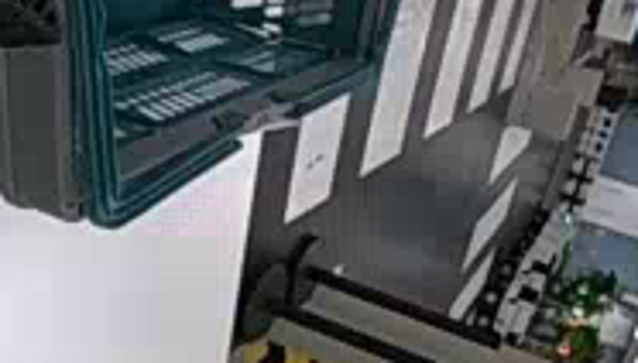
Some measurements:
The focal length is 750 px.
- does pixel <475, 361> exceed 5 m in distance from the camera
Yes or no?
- no
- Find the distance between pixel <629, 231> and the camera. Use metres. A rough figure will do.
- That's 14.7 m.
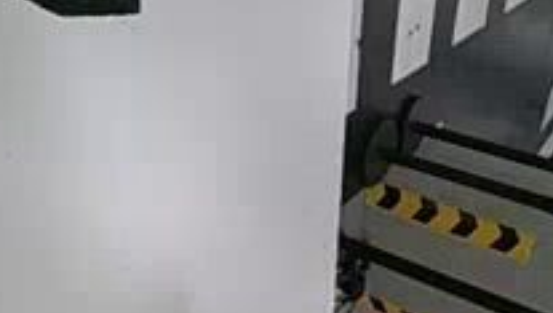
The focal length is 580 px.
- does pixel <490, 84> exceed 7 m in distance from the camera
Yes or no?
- no
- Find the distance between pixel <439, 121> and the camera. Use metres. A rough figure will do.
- That's 3.4 m.
